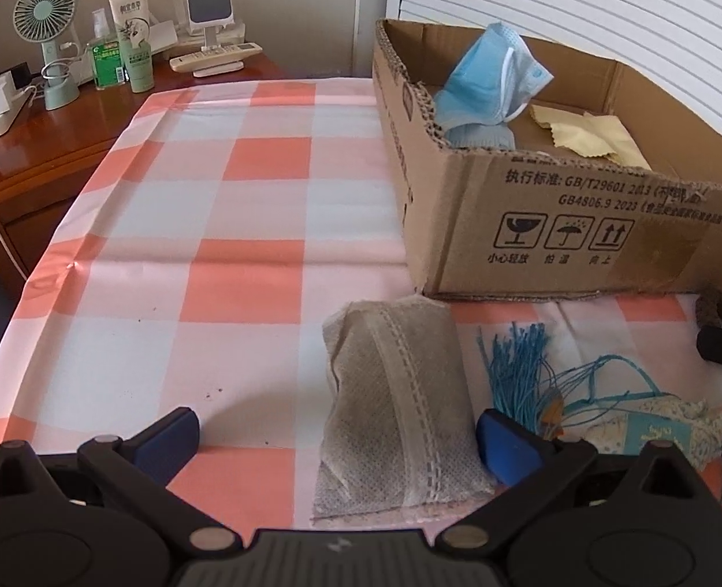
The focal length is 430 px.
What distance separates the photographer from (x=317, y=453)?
14.7 centimetres

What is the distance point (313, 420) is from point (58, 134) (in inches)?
20.75

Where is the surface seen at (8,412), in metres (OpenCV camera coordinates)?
(-0.153, 0.050, 0.135)

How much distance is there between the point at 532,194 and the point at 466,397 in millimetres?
80

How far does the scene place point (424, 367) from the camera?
150mm

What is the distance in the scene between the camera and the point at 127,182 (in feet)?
0.816

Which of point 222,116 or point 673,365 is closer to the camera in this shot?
point 673,365

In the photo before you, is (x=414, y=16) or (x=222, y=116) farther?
(x=414, y=16)

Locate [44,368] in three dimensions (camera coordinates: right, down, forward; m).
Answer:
(-0.142, 0.033, 0.153)

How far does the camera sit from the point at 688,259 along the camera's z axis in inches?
7.25

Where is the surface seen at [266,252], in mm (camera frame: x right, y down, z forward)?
(-47, -21, 213)

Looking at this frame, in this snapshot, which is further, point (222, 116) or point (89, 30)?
point (89, 30)

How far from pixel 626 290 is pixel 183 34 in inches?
30.32

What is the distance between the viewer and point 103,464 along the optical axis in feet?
0.243

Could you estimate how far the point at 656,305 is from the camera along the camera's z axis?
0.206 m

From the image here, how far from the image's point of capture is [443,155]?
0.460 ft

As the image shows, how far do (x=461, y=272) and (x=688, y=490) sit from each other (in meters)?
0.131

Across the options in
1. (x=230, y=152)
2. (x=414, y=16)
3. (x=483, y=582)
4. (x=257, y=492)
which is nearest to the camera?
(x=483, y=582)

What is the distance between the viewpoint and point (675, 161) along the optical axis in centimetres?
28.2

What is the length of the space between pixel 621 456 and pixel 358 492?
8.3 centimetres

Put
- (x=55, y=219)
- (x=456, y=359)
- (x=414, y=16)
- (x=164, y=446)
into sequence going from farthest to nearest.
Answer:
(x=414, y=16) > (x=55, y=219) > (x=456, y=359) > (x=164, y=446)

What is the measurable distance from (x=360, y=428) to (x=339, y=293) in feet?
0.249

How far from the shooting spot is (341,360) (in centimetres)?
15.2
